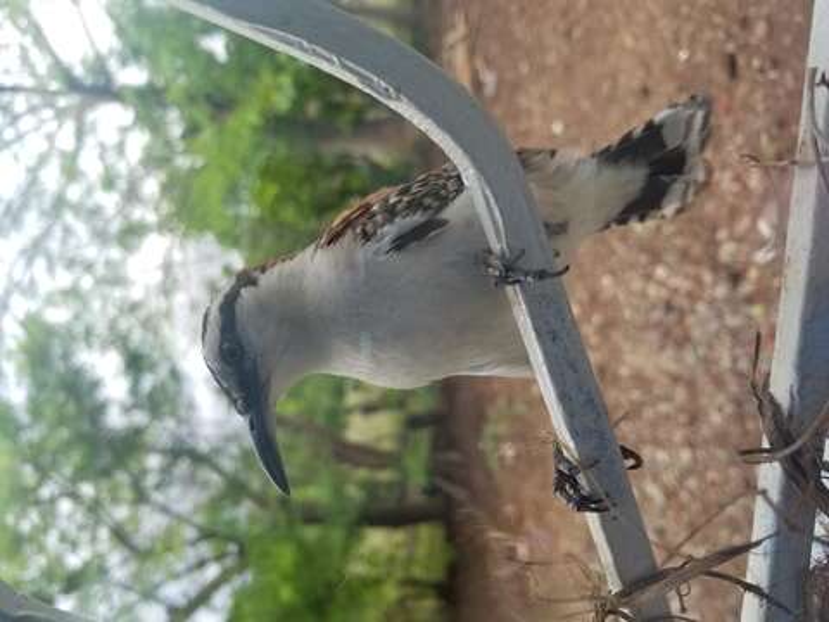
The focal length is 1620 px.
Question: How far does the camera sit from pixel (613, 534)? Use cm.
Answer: 39.1 cm

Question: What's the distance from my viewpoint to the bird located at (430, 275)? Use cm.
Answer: 45.8 cm

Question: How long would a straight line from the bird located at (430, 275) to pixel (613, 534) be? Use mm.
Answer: 102 mm

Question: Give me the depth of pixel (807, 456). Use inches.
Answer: 15.0 in

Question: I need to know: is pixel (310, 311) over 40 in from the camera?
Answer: No

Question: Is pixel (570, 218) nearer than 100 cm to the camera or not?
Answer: Yes

